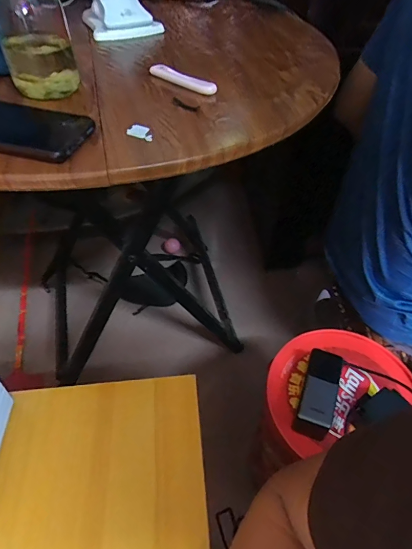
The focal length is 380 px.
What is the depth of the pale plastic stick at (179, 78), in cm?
48.5
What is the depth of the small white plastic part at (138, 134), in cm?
40.5
